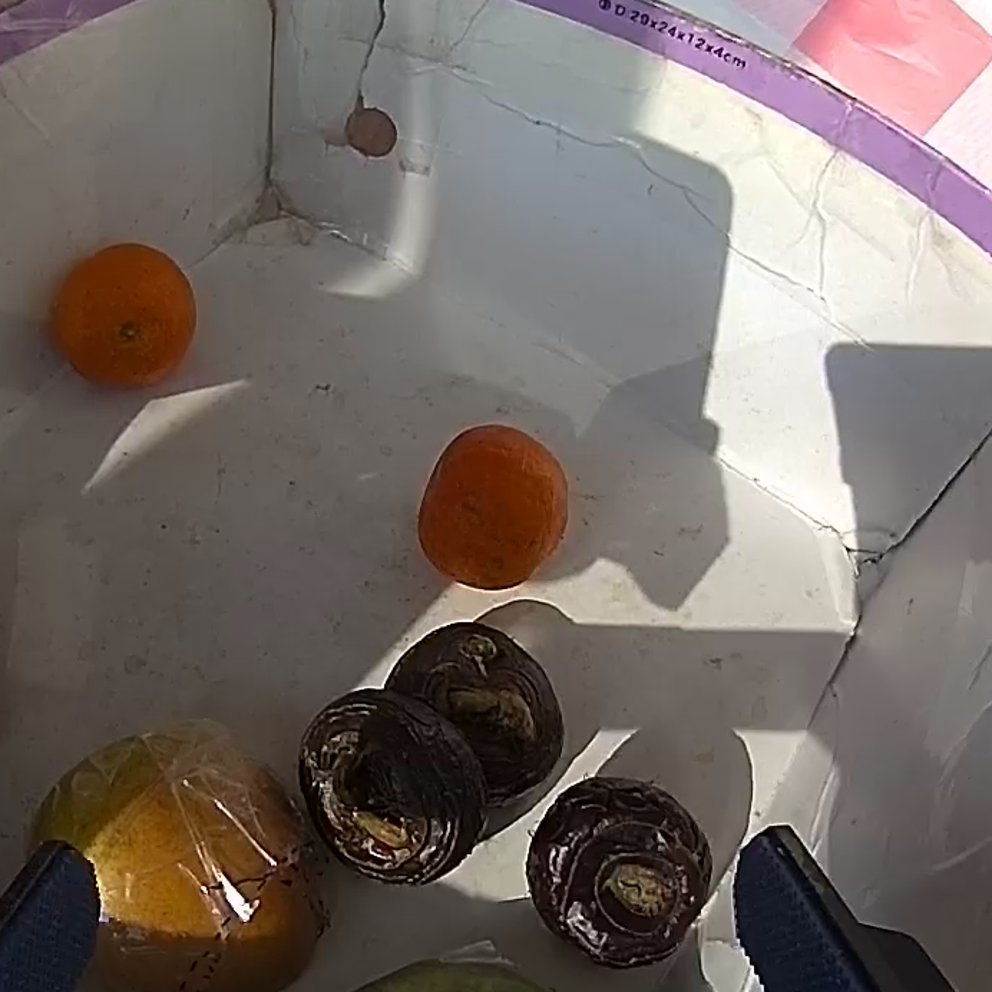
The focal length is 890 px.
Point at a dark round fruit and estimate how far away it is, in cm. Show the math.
Pixel: (618, 863)
Edge pixels: (569, 939), (671, 797)
Apparent span = √((671 − 569)² + (939 − 797)²) = 175 px
Real span ≈ 3.6 cm
Depth = focal length × real span ÷ apparent span = 890 × 3.6 ÷ 175 = 18.3 cm
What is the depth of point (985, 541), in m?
0.16
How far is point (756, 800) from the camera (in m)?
0.20
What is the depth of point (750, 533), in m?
0.24
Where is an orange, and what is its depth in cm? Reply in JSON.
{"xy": [125, 307], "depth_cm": 22.2}
